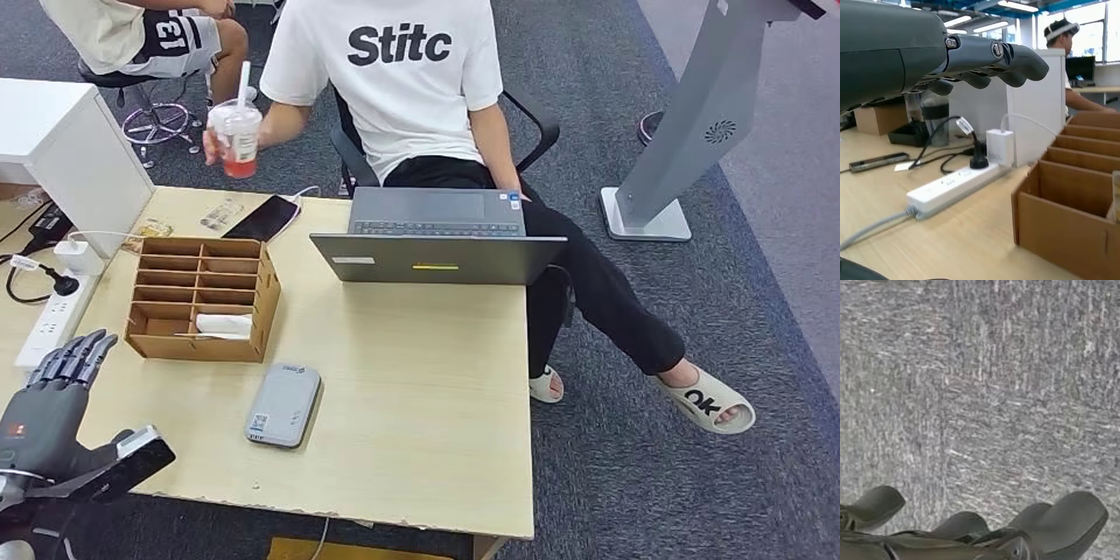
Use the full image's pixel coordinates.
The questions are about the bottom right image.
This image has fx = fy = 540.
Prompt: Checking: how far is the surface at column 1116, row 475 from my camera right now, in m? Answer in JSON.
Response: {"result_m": 0.677}

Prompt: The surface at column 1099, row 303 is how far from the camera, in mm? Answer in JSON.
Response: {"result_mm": 633}

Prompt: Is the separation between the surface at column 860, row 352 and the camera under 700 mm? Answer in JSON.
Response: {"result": false}

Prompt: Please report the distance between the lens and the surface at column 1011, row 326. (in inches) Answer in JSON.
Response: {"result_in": 28.2}

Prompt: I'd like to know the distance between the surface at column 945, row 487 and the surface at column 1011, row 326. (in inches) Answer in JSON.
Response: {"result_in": 11.8}

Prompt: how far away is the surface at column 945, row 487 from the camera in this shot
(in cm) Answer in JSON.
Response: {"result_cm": 87.8}

